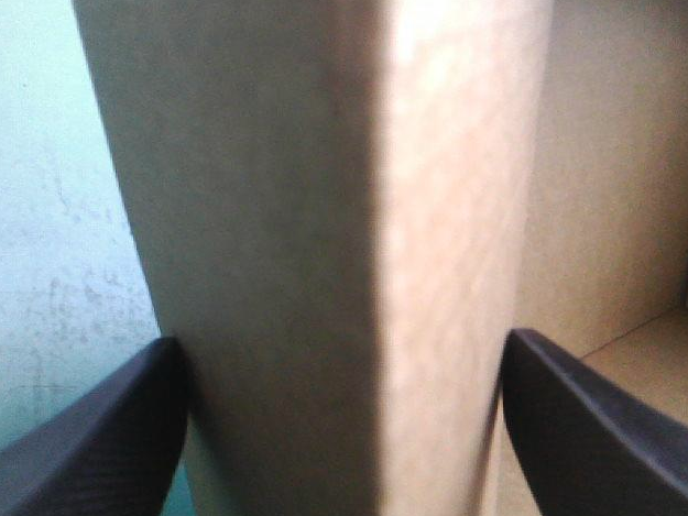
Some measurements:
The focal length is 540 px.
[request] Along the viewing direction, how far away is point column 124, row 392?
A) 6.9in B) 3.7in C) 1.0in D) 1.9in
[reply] B)
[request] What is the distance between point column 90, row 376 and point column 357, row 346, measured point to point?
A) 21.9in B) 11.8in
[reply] B)
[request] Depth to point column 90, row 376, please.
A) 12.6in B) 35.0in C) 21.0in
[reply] A)
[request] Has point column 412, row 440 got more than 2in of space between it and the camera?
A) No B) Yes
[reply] B)
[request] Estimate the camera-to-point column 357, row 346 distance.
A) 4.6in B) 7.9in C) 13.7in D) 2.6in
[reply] D)
